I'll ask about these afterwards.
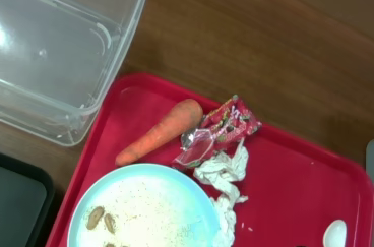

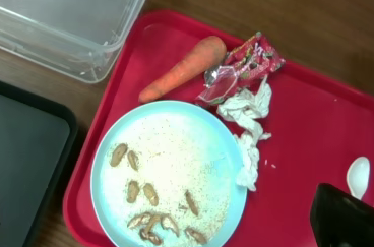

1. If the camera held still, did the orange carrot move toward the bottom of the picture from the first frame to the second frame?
No
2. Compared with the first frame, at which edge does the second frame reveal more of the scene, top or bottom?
Bottom
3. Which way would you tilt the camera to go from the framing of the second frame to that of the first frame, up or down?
Up
